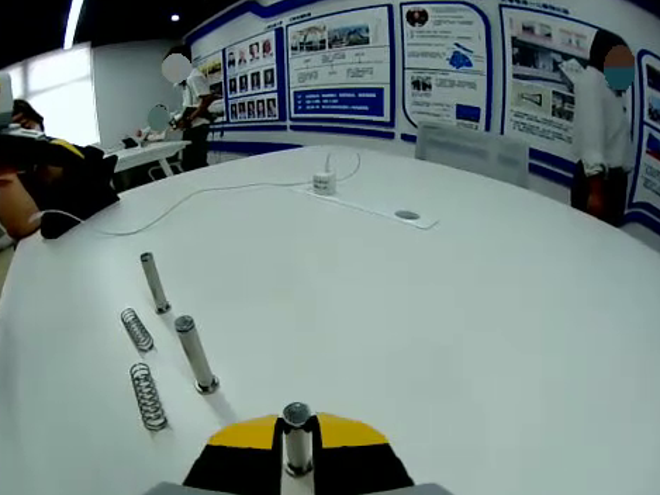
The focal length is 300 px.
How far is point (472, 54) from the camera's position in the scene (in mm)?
1532

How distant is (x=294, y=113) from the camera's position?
2.758 metres

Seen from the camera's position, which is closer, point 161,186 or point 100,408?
point 100,408

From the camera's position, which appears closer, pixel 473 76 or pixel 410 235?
pixel 410 235

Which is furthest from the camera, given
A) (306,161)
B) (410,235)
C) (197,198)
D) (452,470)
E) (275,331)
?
(306,161)

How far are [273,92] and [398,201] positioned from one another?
286.1 cm

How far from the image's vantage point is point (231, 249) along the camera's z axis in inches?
13.74

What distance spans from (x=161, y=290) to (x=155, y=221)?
0.898 feet

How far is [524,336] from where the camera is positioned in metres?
0.216

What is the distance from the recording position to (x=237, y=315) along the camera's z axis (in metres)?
0.239

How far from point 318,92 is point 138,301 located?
267.7 cm

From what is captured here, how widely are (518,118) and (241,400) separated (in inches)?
83.32

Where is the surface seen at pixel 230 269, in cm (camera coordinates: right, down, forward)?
(-10.8, 2.3, 30.9)

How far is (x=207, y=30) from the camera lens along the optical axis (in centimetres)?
304.8

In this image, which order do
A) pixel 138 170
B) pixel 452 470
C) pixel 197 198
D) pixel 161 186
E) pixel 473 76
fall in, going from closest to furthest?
pixel 452 470, pixel 197 198, pixel 161 186, pixel 473 76, pixel 138 170

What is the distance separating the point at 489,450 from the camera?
128mm

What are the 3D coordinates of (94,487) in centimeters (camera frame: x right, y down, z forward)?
(-13.0, 13.4, 8.4)

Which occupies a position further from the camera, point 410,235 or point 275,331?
point 410,235

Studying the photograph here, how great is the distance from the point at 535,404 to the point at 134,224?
59.6 cm

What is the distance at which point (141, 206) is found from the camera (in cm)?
53.9

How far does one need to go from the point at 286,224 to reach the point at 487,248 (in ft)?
0.942

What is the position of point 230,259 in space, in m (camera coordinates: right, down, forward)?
(-0.114, 0.013, 0.327)

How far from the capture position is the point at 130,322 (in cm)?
20.8
